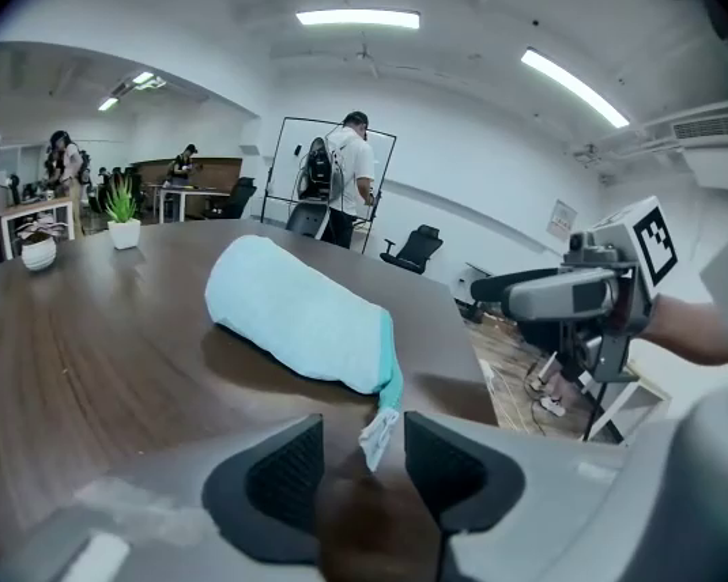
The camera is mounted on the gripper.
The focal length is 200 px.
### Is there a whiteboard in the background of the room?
Yes, a whiteboard stands in the background of the room.

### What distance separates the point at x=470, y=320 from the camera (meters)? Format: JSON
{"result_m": 2.8}

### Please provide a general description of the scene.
The photo shows an indoor workspace with white walls and bright ceiling lights, viewed from just behind a pair of dark gripper jaws. A pale blue fabric item lies on a brown wooden table, which also holds small potted plants. Several people, desks and office chairs are visible in the background, and another gripper device bearing a black-and-white marker appears on the right.

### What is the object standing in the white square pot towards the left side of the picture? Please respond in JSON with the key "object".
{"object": "green potted plant"}

